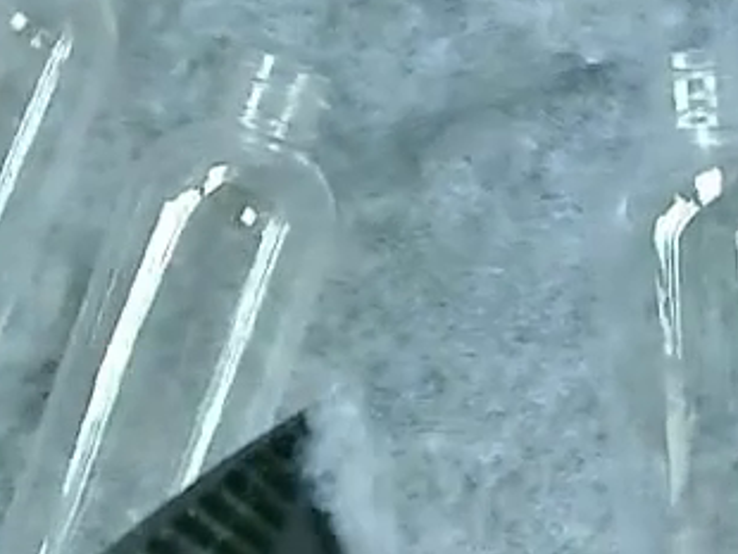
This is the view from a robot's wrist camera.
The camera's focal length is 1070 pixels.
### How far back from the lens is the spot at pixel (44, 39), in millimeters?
around 235 millimeters

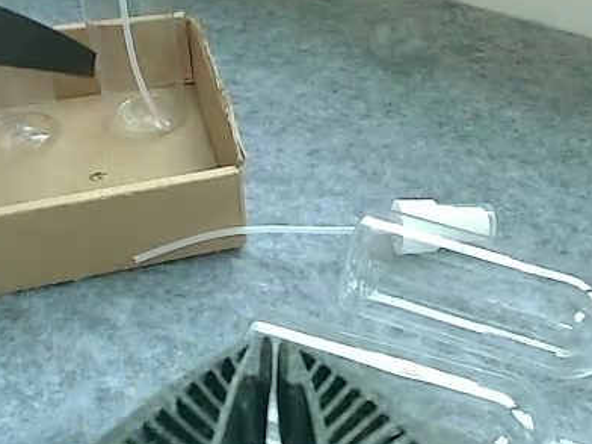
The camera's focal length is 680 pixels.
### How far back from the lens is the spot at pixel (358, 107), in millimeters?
around 370 millimeters

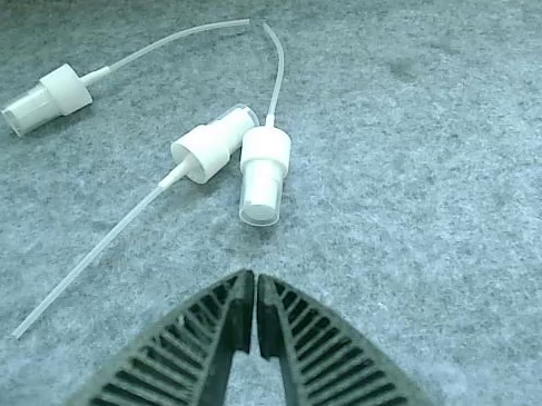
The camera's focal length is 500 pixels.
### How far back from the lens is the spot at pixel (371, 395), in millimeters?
around 85 millimeters

